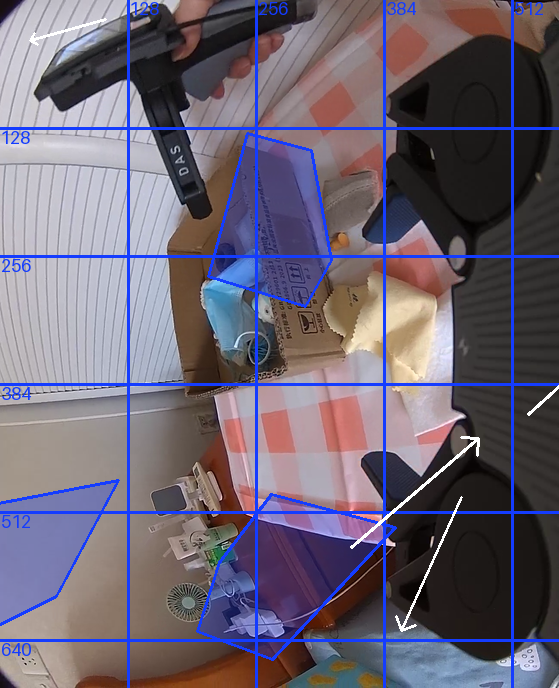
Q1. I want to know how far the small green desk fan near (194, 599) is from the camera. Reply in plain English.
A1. The depth of the small green desk fan near (194, 599) is 54.0 cm.

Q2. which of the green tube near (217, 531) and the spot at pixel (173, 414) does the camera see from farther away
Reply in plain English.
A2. Of the pair the green tube near (217, 531) and the spot at pixel (173, 414), the one farther out is the spot at pixel (173, 414).

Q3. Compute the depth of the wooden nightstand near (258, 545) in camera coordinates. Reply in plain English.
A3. The distance between the lens and the wooden nightstand near (258, 545) is 57.1 cm.

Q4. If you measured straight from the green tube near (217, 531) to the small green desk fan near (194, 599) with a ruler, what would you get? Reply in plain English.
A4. A straight line from the green tube near (217, 531) to the small green desk fan near (194, 599) would be 19.1 cm long.

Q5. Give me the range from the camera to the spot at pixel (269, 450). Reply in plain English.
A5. Looking through the camera, the spot at pixel (269, 450) is about 42.0 cm away.

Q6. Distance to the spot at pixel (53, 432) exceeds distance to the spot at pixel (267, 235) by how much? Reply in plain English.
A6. In this image, the spot at pixel (53, 432) is behind the spot at pixel (267, 235) by roughly 50.1 cm.

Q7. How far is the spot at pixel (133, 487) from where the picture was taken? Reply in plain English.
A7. Along the camera's viewing axis, the spot at pixel (133, 487) is 82.6 cm out.

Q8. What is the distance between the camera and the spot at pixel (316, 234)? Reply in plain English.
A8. The scene depth at the spot at pixel (316, 234) is 33.1 cm.

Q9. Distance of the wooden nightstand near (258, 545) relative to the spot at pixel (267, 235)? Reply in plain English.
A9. distance from the spot at pixel (267, 235) to the wooden nightstand near (258, 545) is roughly 58.9 cm

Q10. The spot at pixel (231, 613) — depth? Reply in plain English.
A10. In camera coordinates, the spot at pixel (231, 613) has a depth of 60.5 cm.

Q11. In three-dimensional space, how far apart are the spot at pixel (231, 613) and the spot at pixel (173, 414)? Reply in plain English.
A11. Between the spot at pixel (231, 613) and the spot at pixel (173, 414), the distance is 69.4 cm.

